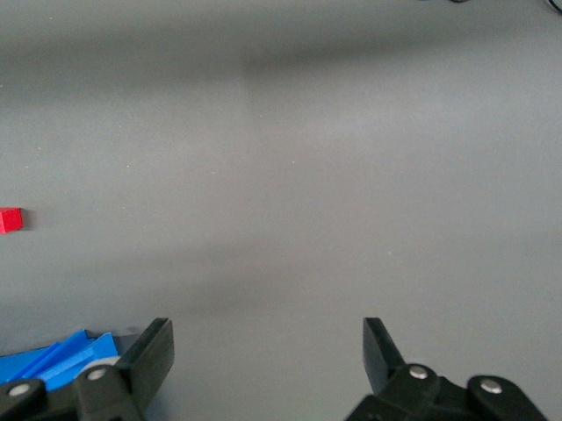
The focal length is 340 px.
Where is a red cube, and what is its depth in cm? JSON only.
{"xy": [11, 220], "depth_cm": 55.8}
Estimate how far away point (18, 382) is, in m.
0.099
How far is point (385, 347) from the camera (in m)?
0.121
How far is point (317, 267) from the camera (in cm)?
57.7
